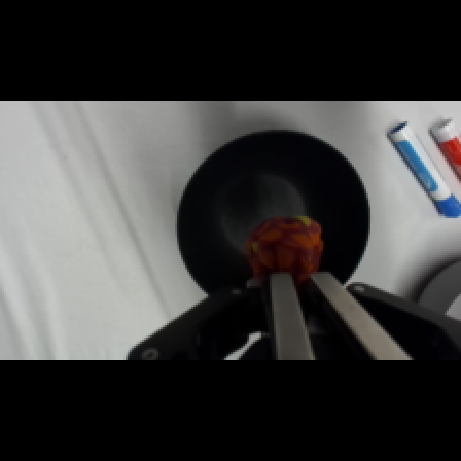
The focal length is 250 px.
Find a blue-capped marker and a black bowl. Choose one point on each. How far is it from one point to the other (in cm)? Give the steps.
Blue-capped marker: pixel (404, 138), depth ≈ 25.0 cm
Black bowl: pixel (256, 178), depth ≈ 26.8 cm
Gap in the image plane ≈ 15.2 cm
Depth gap = 26.8 - 25.0 = 1.8 cm
Total distance = sqrt(gap in the image plane^2 + depth gap^2) = sqrt(15.2^2 + 1.8^2) = 15.3 cm
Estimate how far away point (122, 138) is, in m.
0.258
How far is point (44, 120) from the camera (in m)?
0.253
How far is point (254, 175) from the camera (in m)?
0.267
